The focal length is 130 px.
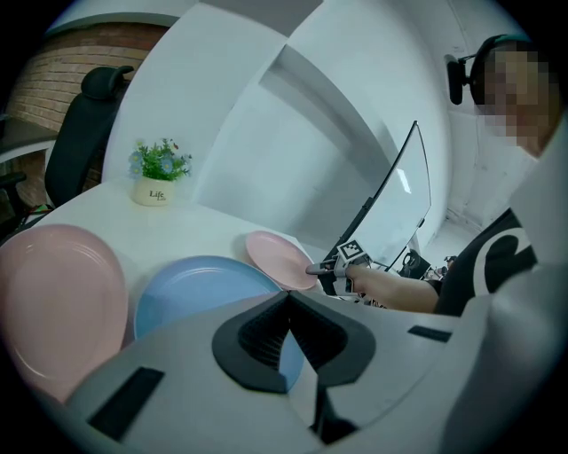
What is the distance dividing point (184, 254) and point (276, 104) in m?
0.71

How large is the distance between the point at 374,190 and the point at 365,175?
206 millimetres

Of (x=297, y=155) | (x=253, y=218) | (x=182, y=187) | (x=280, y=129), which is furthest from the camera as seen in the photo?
(x=253, y=218)

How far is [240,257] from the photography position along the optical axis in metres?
0.35

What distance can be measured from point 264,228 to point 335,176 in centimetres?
58.1

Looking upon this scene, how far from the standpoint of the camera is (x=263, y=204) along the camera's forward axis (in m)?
0.75

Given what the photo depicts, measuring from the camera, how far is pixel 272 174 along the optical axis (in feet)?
2.24

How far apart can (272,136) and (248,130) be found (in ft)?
0.38

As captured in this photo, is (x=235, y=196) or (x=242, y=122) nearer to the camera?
(x=242, y=122)

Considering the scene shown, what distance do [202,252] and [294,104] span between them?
29.48 inches

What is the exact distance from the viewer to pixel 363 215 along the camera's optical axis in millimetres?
637

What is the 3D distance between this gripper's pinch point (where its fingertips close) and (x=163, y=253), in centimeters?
27.0

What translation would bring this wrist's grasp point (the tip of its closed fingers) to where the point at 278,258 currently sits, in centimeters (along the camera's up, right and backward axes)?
(-5.5, -3.4, -33.0)

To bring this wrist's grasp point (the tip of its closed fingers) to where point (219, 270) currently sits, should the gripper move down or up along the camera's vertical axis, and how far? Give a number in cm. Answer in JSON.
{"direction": "down", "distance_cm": 3.5}

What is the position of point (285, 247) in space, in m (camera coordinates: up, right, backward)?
(-0.082, -0.002, -0.498)

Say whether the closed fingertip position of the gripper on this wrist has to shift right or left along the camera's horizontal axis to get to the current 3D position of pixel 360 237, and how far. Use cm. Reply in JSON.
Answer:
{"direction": "right", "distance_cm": 43.0}

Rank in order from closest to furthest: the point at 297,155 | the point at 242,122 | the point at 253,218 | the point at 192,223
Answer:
1. the point at 192,223
2. the point at 242,122
3. the point at 297,155
4. the point at 253,218

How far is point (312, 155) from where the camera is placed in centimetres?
70.2

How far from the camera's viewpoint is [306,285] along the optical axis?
37.0cm

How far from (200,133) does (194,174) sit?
139 mm

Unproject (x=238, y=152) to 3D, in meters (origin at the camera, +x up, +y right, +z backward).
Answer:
(0.351, -0.225, -0.569)

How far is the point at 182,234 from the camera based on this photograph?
28.4cm

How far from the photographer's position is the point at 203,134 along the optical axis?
34.6 cm

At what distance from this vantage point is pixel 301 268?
1.469ft

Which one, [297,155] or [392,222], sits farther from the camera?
[392,222]

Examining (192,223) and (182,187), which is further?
(182,187)

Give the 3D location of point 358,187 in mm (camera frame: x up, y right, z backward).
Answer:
(294, 549, -931)
